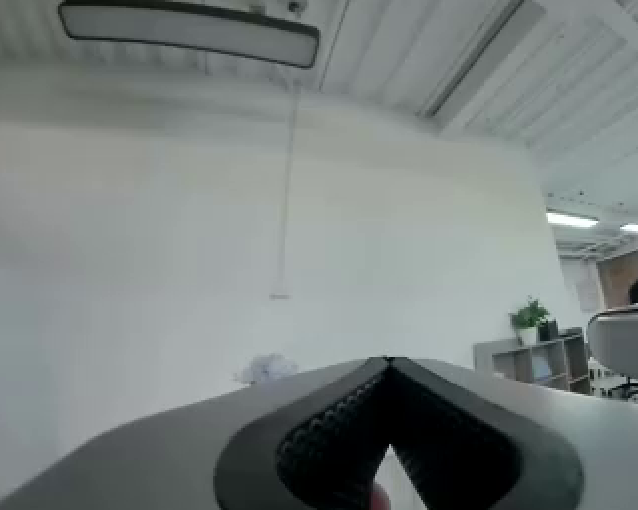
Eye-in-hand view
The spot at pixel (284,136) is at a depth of 163.9 cm.
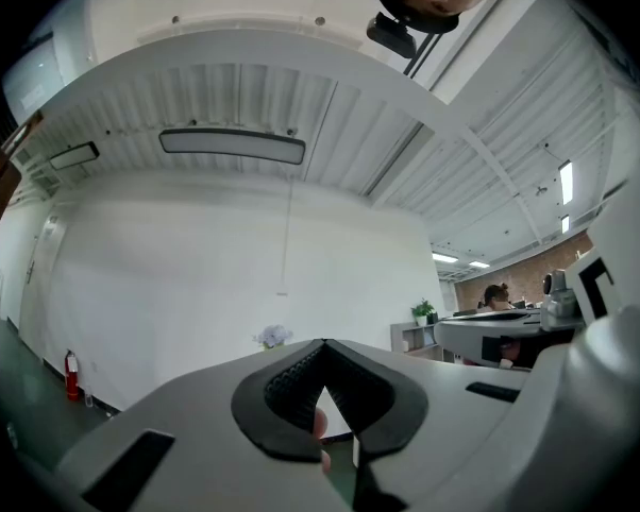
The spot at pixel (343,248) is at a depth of 157.7 cm.
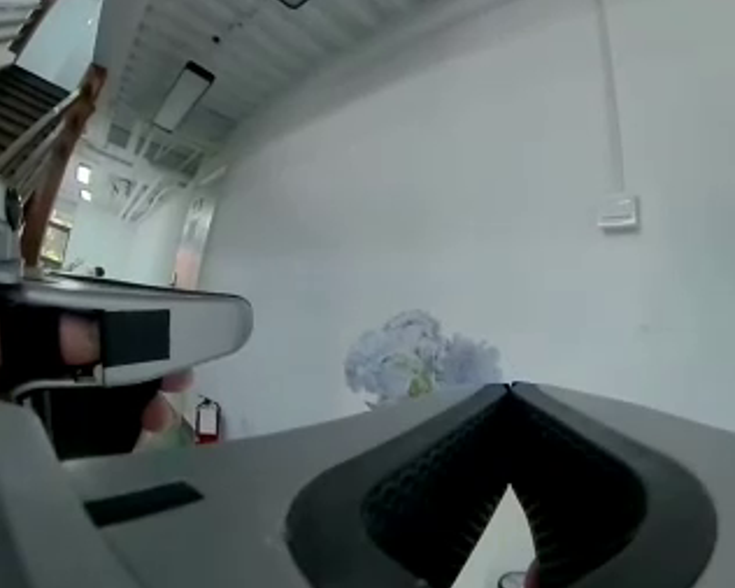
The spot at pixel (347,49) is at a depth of 185.0 cm.
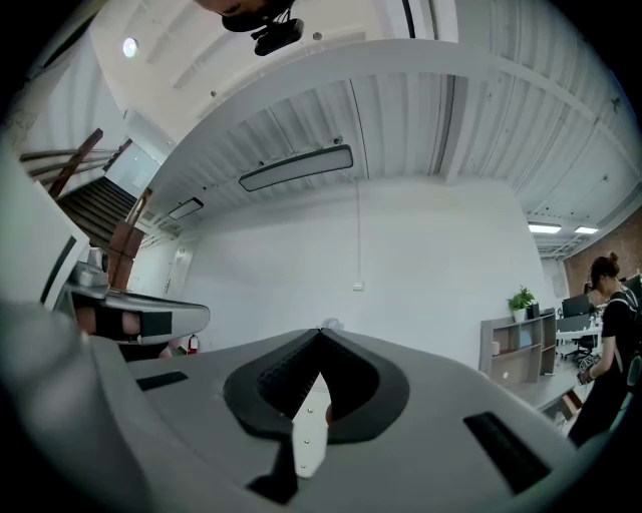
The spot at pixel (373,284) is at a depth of 121.2 cm.
